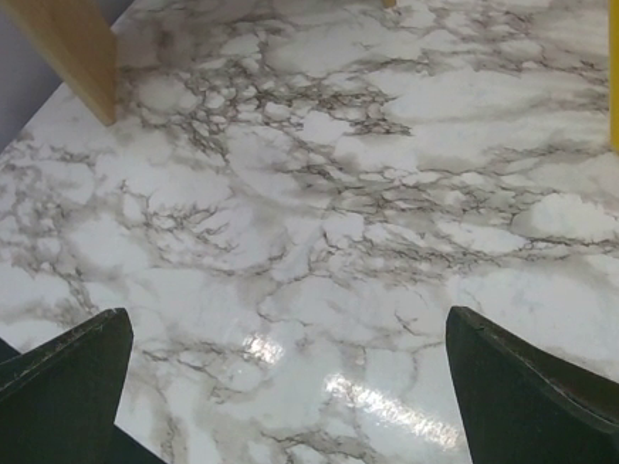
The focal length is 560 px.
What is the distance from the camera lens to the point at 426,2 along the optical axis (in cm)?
65.8

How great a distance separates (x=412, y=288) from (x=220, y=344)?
0.585 ft

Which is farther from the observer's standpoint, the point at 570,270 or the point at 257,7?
the point at 257,7

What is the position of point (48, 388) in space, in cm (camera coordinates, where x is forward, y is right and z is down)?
(10.0, -4.8, 2.9)

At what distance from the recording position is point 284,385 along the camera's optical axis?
1.512 feet

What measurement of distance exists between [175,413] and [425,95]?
39.5cm

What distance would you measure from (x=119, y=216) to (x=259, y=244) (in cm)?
18.9

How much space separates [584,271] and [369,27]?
1.272ft

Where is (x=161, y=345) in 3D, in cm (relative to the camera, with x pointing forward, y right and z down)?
(52.2, -14.0, 10.7)

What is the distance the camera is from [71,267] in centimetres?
61.5

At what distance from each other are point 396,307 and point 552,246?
5.34 inches

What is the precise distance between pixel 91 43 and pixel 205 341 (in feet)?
1.530

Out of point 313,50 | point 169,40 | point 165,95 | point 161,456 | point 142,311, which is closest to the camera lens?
point 161,456

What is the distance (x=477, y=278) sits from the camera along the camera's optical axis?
17.98 inches

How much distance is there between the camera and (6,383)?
91mm

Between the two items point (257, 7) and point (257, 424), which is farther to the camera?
point (257, 7)

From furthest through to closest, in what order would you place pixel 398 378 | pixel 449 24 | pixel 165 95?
pixel 165 95, pixel 449 24, pixel 398 378

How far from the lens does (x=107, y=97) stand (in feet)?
2.417

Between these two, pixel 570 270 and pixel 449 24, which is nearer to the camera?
pixel 570 270

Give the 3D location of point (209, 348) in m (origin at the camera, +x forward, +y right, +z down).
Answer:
(0.503, -0.091, 0.106)

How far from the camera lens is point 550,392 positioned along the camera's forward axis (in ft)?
0.281

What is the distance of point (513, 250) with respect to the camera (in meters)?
0.460

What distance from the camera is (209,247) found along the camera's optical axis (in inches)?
22.26
